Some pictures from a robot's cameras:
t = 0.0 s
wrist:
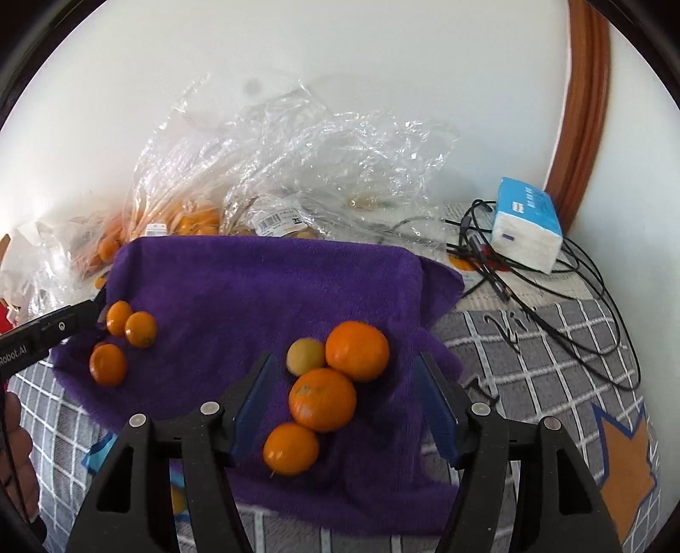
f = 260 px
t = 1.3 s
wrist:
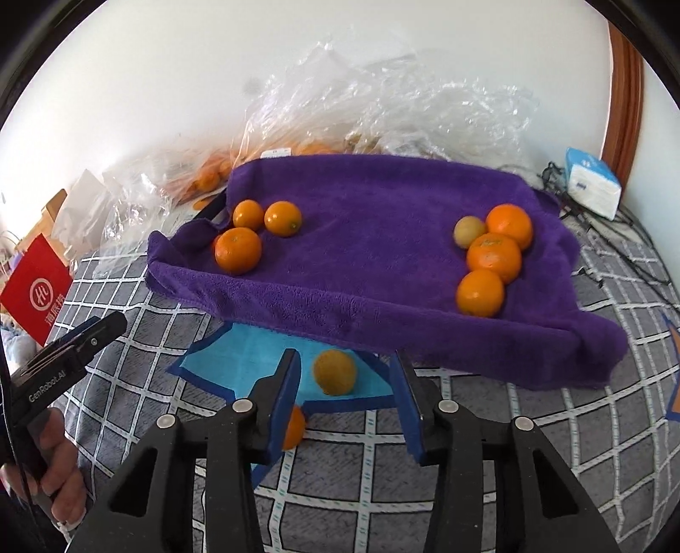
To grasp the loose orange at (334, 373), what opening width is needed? Close to 2.4 centimetres.
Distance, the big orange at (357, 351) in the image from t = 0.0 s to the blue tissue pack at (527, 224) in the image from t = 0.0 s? The distance is about 23.5 centimetres.
